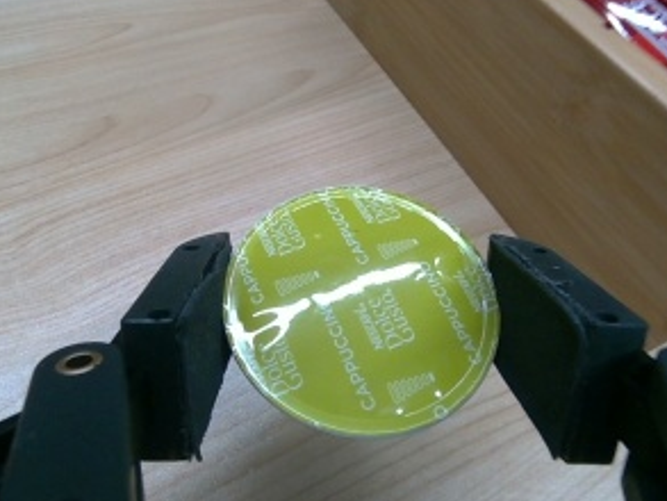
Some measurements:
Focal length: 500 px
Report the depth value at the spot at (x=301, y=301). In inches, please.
3.2 in.

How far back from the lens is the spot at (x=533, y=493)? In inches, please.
5.8 in.

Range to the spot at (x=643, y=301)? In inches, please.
6.2 in.

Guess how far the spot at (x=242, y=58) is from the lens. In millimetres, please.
233 mm.

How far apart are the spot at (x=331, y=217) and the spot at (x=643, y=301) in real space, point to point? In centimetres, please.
11.9 cm.

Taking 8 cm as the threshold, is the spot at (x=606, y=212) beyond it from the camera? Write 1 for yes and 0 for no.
1

